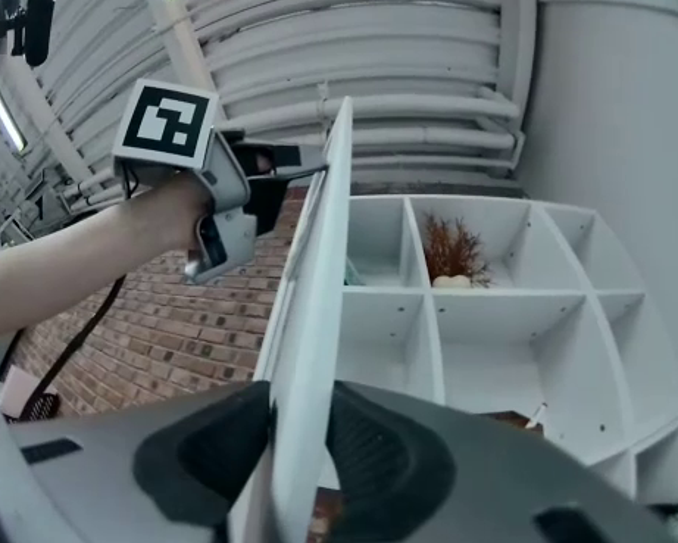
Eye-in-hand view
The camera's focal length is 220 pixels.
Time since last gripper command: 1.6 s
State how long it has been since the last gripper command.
It has been 1.6 seconds since the last gripper command.
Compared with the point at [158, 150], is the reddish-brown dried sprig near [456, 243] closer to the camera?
no
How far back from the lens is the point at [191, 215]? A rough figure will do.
148 mm
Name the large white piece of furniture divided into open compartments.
A shelving unit
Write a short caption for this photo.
Grippers holding a white panel near shelves
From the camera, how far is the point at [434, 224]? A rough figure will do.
581 mm
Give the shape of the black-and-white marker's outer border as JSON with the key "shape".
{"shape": "square"}
